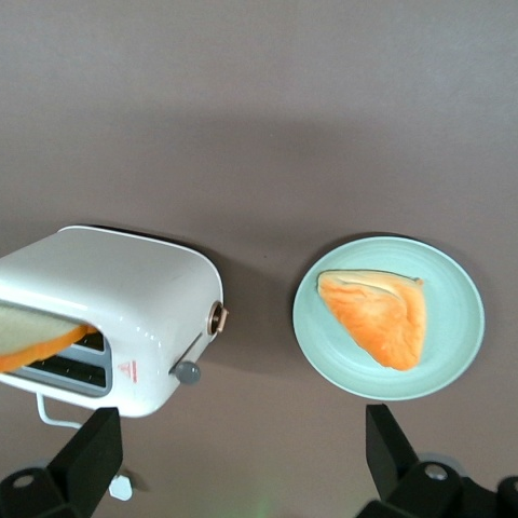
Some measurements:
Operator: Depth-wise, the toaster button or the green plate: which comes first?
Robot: the toaster button
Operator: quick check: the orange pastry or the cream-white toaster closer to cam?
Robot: the cream-white toaster
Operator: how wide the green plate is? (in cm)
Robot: 20.1 cm
